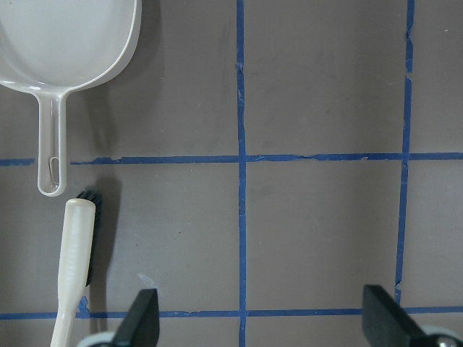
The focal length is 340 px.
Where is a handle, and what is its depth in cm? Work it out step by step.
Pixel: (52, 104)
Opposite edges: (50, 94), (52, 196)
Size in the image = √((52 − 50)² + (196 − 94)²) = 102 px
Real size ≈ 12.4 cm
Depth = focal length × real size / size in the image = 340 × 12.4 / 102 = 41.3 cm
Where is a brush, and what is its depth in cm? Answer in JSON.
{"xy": [82, 212], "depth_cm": 44.3}
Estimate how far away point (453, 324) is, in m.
0.519
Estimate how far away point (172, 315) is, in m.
0.519
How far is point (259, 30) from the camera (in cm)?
46.5
